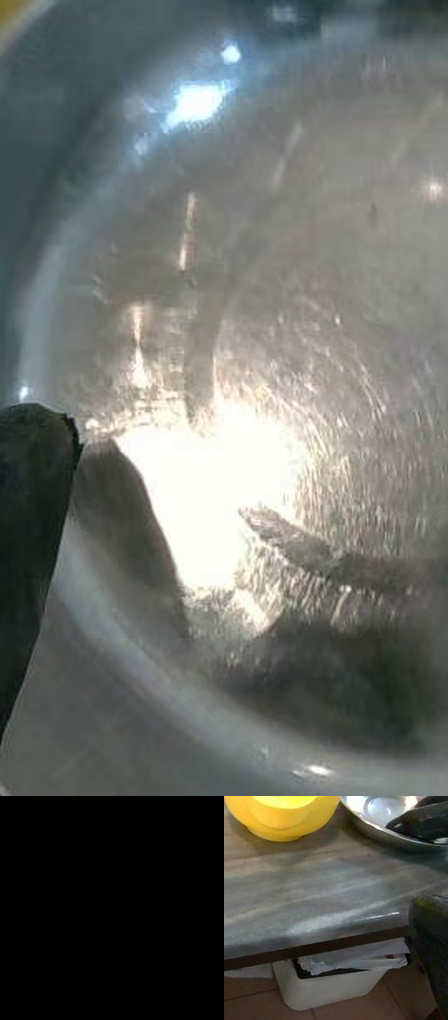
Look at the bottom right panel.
Give me the range from the camera to the spot at pixel x=302, y=883.
A. 9 inches B. 5 inches
A. 9 inches
Out of the spot at pixel x=396, y=842 and the spot at pixel x=308, y=877, which one is the farther away?
A. the spot at pixel x=308, y=877 B. the spot at pixel x=396, y=842
B. the spot at pixel x=396, y=842
From this vantage point, how far off is the spot at pixel x=405, y=818?
A. 11 inches B. 24 inches
A. 11 inches
in the picture how much farther away the spot at pixel x=408, y=842 is than the spot at pixel x=439, y=897
A. 17 inches B. 26 inches C. 7 inches D. 11 inches
C. 7 inches
is the spot at pixel x=257, y=841 further away than 5.4 inches from cam
A. No B. Yes
B. Yes
